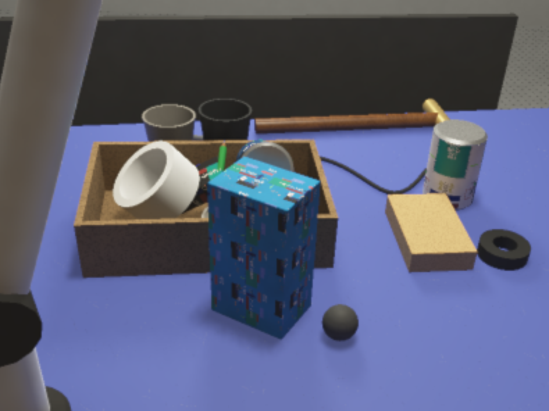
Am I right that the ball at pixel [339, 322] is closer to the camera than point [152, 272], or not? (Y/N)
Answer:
Y
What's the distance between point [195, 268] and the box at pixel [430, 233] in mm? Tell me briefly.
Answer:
Measured in 3D, the distance from point [195, 268] to the box at pixel [430, 233] is 298 mm.
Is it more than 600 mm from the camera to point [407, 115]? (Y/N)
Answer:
Y
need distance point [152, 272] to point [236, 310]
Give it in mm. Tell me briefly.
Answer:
Straight-line distance, point [152, 272] to point [236, 310]: 132 mm.
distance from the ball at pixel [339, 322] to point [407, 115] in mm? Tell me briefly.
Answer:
The ball at pixel [339, 322] and point [407, 115] sit about 558 mm from each other.
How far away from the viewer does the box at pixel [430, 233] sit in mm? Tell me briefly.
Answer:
The distance from the camera to the box at pixel [430, 233] is 872 mm.
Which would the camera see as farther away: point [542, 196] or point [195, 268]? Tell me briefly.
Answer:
Of point [542, 196] and point [195, 268], the more distant from the viewpoint is point [542, 196].
